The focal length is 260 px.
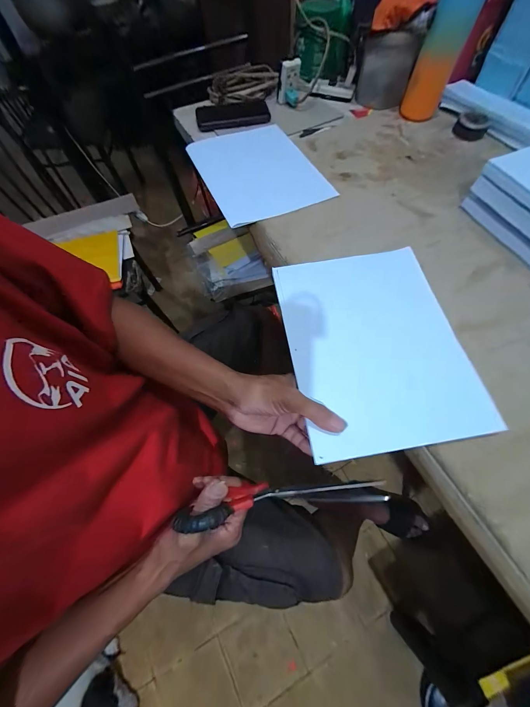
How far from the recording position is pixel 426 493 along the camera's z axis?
0.86m

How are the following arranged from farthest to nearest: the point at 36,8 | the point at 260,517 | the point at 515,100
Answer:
the point at 36,8 > the point at 515,100 > the point at 260,517

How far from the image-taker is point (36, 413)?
8.69 inches

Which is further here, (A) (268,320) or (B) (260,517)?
(A) (268,320)

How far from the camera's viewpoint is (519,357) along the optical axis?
0.33m

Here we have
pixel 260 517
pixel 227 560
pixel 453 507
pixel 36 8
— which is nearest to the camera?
pixel 453 507

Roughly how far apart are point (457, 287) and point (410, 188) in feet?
0.72

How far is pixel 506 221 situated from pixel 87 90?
1471 mm

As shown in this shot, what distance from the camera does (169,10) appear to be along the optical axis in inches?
33.75

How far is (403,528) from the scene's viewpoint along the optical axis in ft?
2.58

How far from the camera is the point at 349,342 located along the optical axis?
0.35m

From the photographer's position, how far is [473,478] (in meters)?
0.28

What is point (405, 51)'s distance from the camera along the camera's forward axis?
525 mm

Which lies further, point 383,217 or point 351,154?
point 351,154

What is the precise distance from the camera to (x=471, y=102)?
551 mm

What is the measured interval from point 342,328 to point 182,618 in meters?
0.99

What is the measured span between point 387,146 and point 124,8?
1110mm

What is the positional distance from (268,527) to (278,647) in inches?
22.93

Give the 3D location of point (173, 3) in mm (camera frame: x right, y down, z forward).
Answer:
(-293, -1116, 836)

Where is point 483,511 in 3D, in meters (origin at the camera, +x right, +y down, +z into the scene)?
(0.224, 0.162, 0.268)

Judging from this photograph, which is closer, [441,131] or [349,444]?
[349,444]

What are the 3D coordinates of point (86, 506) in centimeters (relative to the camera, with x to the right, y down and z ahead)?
(-18.0, 15.5, 26.4)

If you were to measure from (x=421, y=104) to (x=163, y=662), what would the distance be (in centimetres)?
153.1
